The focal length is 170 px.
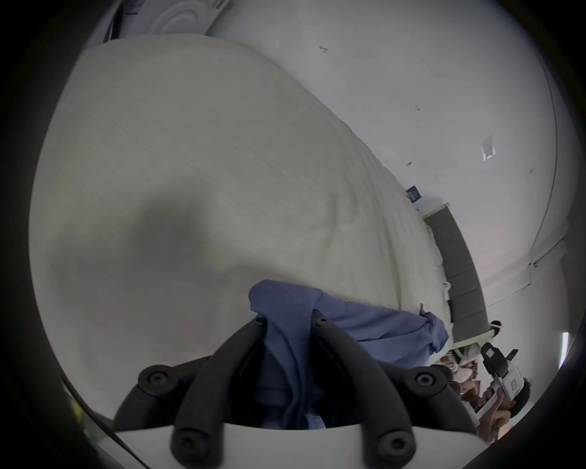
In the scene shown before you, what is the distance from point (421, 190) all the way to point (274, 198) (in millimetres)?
1589

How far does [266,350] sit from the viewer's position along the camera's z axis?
0.073 metres

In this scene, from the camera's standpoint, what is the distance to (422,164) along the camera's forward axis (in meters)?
1.033

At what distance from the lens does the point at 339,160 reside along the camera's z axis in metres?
0.363

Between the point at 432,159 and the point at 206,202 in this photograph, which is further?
the point at 432,159

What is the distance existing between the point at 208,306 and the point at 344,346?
83 millimetres

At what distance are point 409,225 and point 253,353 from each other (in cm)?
78.7

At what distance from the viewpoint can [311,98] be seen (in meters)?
0.619

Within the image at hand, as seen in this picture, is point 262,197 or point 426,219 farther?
point 426,219

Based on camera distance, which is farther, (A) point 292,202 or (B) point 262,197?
(A) point 292,202

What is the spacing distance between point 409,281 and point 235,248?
436mm

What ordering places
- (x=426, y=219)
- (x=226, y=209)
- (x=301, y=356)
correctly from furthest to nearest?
1. (x=426, y=219)
2. (x=226, y=209)
3. (x=301, y=356)

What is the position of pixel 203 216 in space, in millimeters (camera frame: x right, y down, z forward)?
(-67, -13, 117)

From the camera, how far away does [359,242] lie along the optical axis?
26.0 cm

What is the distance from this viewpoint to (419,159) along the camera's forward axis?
3.316 ft

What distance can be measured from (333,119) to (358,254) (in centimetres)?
68.2

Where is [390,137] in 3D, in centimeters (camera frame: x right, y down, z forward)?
(66.3, -66.2, 94.0)

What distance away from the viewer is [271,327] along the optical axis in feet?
0.273

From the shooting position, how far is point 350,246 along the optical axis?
0.235 m

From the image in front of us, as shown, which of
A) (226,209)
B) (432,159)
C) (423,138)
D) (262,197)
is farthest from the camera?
(432,159)

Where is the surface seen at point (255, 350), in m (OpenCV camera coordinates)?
(-0.017, 0.052, 0.066)

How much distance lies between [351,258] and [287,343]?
167 mm

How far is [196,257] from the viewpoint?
10.4 cm
